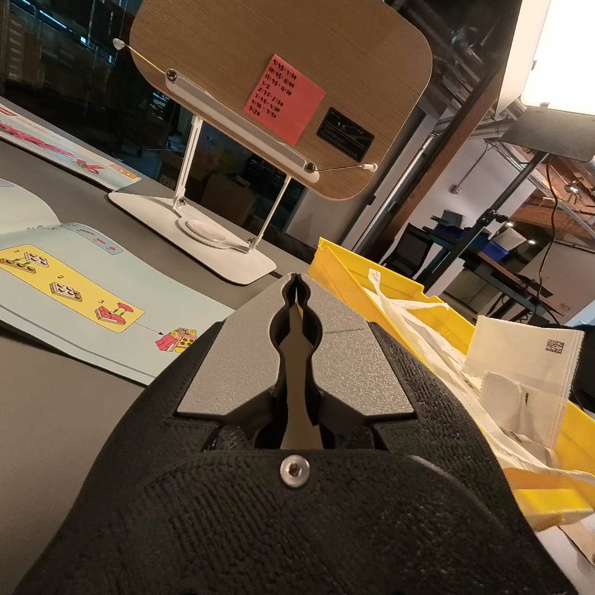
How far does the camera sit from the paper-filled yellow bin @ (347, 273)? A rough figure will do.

25 centimetres

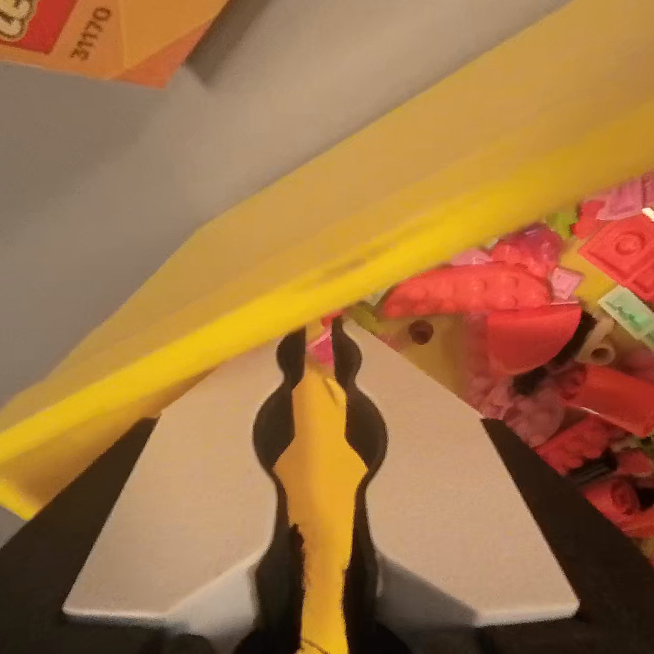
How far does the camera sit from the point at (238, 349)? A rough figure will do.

5 centimetres

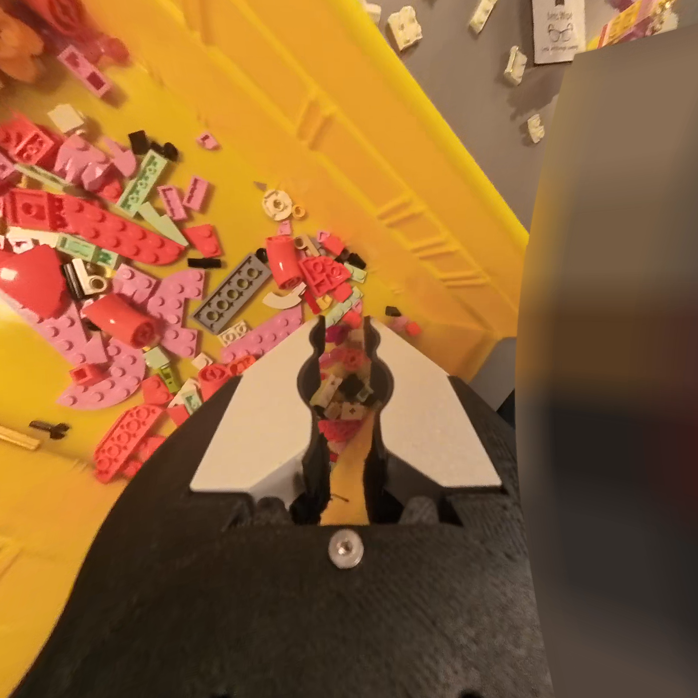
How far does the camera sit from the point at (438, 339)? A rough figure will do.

20 centimetres

